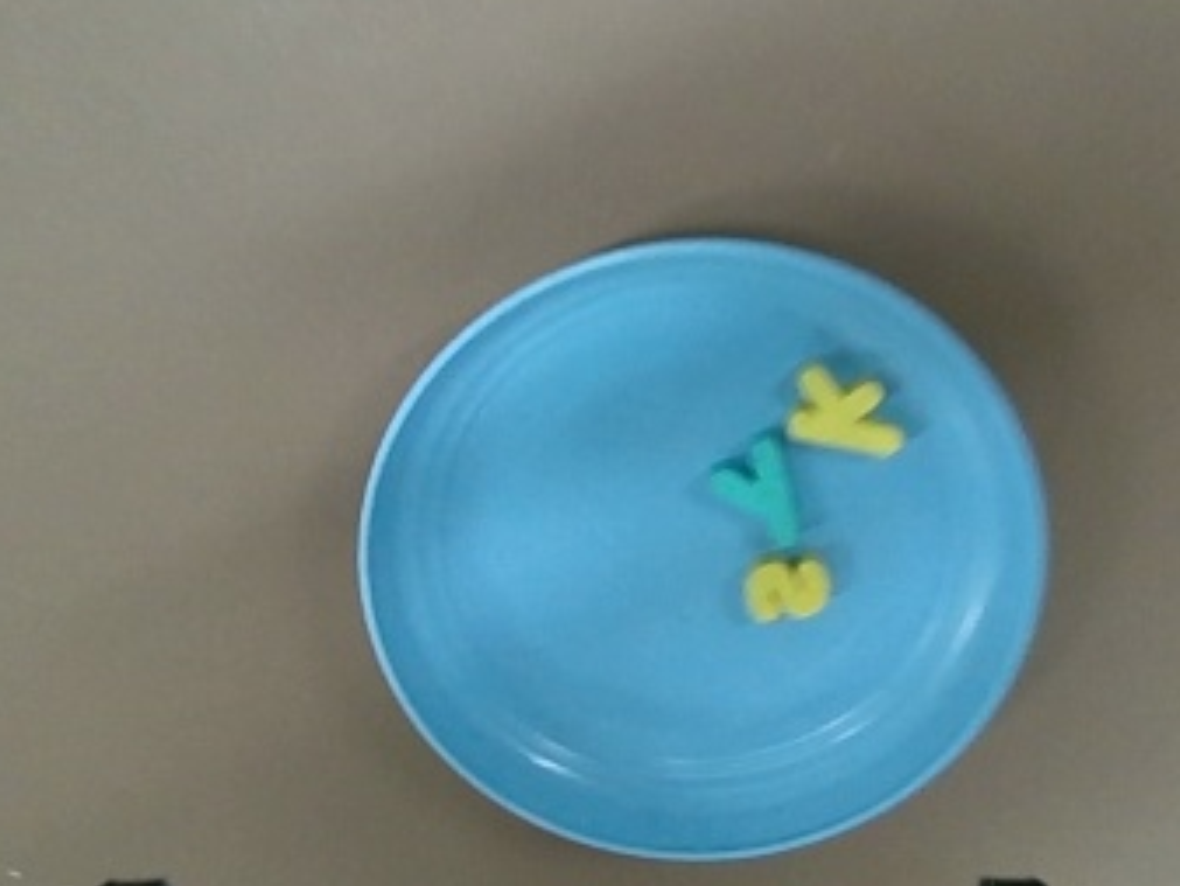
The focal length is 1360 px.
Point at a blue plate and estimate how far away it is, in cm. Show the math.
Location: (558, 558)
Opposite edges: (362, 548), (1045, 548)
Span in the image = 1045 - 362 = 683 px
Physical span: about 19.7 cm
Distance from the camera = focal length * physical span / span in the image = 1360 * 19.7 / 683 = 39.2 cm
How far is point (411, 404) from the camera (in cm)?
37.3
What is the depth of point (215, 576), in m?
0.418
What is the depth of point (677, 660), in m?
0.420
